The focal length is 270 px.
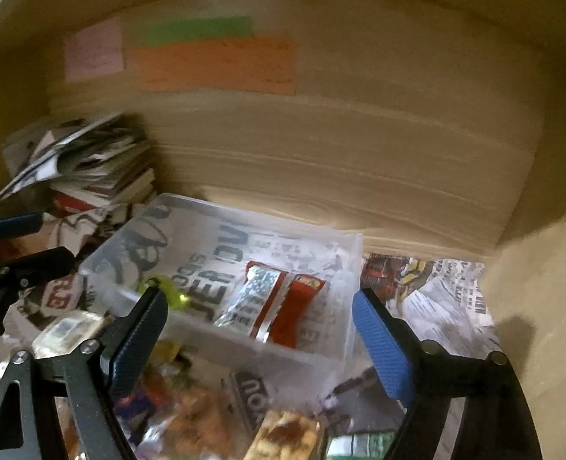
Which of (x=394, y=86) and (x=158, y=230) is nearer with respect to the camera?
(x=394, y=86)

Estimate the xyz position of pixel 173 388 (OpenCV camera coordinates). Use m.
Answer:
(-0.074, 0.112, 0.152)

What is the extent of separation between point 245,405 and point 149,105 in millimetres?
371

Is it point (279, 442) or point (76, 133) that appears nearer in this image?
point (279, 442)

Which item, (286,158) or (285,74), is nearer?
(285,74)

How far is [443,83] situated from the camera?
0.694 ft

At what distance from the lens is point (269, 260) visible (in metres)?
0.357

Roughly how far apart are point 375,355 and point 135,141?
1.206 ft

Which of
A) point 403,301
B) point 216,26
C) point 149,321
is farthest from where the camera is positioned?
point 403,301

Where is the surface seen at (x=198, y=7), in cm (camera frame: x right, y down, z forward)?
(-8.8, -25.0, 21.1)

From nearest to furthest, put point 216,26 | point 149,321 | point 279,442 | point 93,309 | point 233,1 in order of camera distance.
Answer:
point 149,321, point 279,442, point 233,1, point 216,26, point 93,309

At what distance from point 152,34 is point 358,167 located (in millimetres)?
305

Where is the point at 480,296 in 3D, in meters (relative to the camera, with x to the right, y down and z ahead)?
(0.292, 0.098, 0.306)

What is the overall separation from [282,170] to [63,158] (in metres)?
0.269

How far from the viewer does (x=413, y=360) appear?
0.063 m

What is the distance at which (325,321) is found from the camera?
27.7 centimetres

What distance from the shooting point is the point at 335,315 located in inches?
11.15

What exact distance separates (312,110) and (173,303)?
0.836 feet

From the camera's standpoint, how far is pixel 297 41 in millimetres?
225

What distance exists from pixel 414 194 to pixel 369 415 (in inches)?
9.78

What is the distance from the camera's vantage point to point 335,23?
20.5cm

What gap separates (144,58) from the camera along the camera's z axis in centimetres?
25.9

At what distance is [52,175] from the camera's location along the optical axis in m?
0.209
